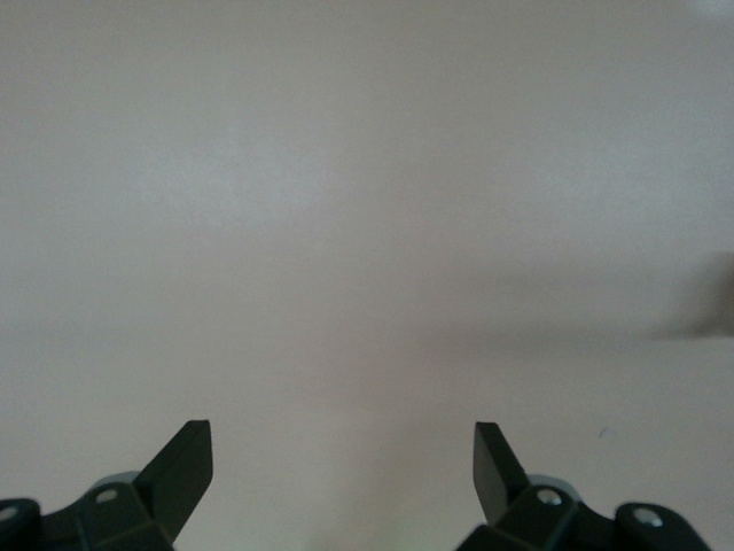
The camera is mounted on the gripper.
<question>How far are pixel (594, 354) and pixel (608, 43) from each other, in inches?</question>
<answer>roughly 16.4 inches</answer>
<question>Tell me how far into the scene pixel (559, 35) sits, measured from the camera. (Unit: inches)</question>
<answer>roughly 22.5 inches</answer>
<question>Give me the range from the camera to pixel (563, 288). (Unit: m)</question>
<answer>roughly 0.618 meters</answer>
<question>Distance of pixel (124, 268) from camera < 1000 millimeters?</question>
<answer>yes</answer>
